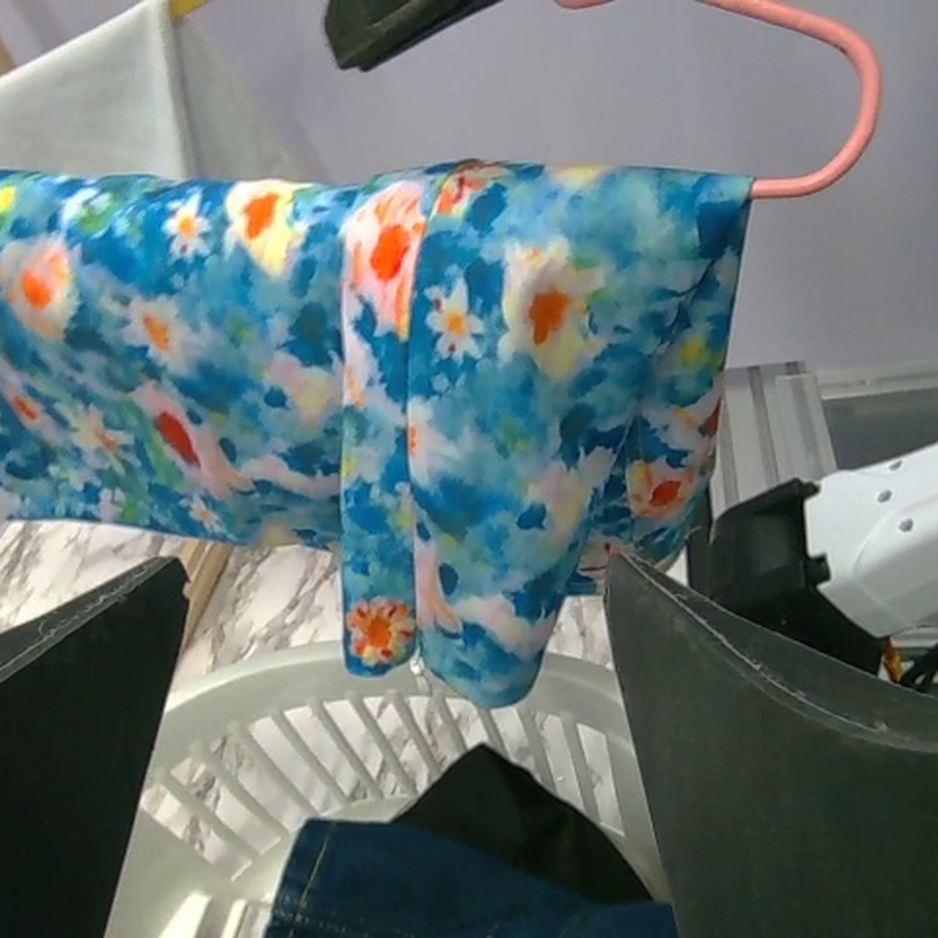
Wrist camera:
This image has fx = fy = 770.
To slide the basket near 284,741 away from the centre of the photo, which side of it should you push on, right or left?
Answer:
Right.
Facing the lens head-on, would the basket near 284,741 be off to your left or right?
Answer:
Right.
